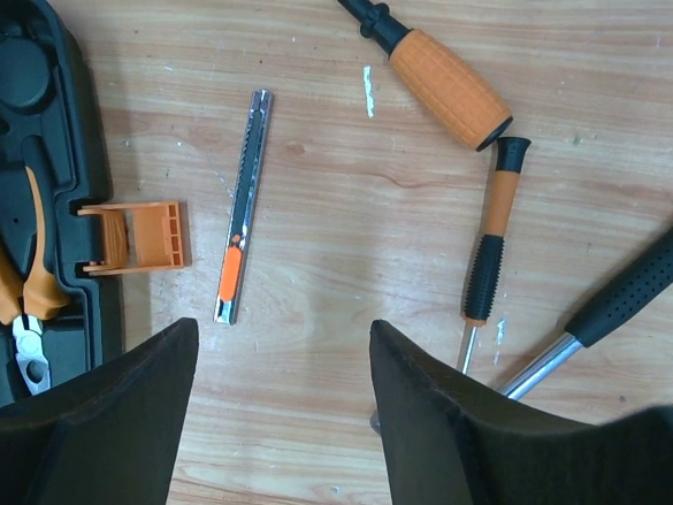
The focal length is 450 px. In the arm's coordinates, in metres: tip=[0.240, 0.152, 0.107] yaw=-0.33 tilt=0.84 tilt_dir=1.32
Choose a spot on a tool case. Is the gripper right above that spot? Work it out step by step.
Tool case: pixel (14, 83)
Where the gripper would land: (304, 303)
Error right in the picture ≈ -0.147 m
Error up in the picture ≈ 0.115 m
Picture right, in the arm's axes = (cos(yaw), sin(yaw)) = (cos(-0.33), sin(-0.33)) = (0.946, -0.324)
Picture up, in the arm's axes = (-sin(yaw), cos(yaw)) = (0.324, 0.946)
Move = error right · picture right + error up · picture up = -0.147 · (0.946, -0.324) + 0.115 · (0.324, 0.946) = (-0.102, 0.156) m
Goal = tip + move = (0.240, 0.152) + (-0.102, 0.156) = (0.138, 0.308) m
Distance to move = √((-0.102)² + 0.156²) = 0.186 m
Lined up (within 0.02 m)? 0.186 ≥ 0.02, so no
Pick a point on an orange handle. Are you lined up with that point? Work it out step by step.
Orange handle: pixel (1, 278)
Where the gripper would land: (304, 303)
Error right in the picture ≈ -0.154 m
Error up in the picture ≈ 0.014 m
Picture right, in the arm's axes = (cos(yaw), sin(yaw)) = (cos(-0.33), sin(-0.33)) = (0.946, -0.324)
Picture up, in the arm's axes = (-sin(yaw), cos(yaw)) = (0.324, 0.946)
Move = error right · picture right + error up · picture up = -0.154 · (0.946, -0.324) + 0.014 · (0.324, 0.946) = (-0.141, 0.063) m
Goal = tip + move = (0.240, 0.152) + (-0.141, 0.063) = (0.099, 0.215) m
Distance to move = √((-0.141)² + 0.063²) = 0.154 m
Lined up (within 0.02 m)? 0.154 ≥ 0.02, so no
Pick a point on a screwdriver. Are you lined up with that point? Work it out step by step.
Screwdriver: pixel (461, 100)
Where the gripper would land: (304, 303)
Error right in the picture ≈ 0.074 m
Error up in the picture ≈ 0.097 m
Picture right, in the arm's axes = (cos(yaw), sin(yaw)) = (cos(-0.33), sin(-0.33)) = (0.946, -0.324)
Picture up, in the arm's axes = (-sin(yaw), cos(yaw)) = (0.324, 0.946)
Move = error right · picture right + error up · picture up = 0.074 · (0.946, -0.324) + 0.097 · (0.324, 0.946) = (0.101, 0.068) m
Goal = tip + move = (0.240, 0.152) + (0.101, 0.068) = (0.341, 0.220) m
Distance to move = √(0.101² + 0.068²) = 0.122 m
Lined up (within 0.02 m)? 0.122 ≥ 0.02, so no
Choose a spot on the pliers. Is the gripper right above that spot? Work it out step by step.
Pliers: pixel (43, 296)
Where the gripper would land: (304, 303)
Error right in the picture ≈ -0.131 m
Error up in the picture ≈ 0.005 m
Picture right, in the arm's axes = (cos(yaw), sin(yaw)) = (cos(-0.33), sin(-0.33)) = (0.946, -0.324)
Picture up, in the arm's axes = (-sin(yaw), cos(yaw)) = (0.324, 0.946)
Move = error right · picture right + error up · picture up = -0.131 · (0.946, -0.324) + 0.005 · (0.324, 0.946) = (-0.122, 0.047) m
Goal = tip + move = (0.240, 0.152) + (-0.122, 0.047) = (0.118, 0.199) m
Distance to move = √((-0.122)² + 0.047²) = 0.131 m
Lined up (within 0.02 m)? 0.131 ≥ 0.02, so no
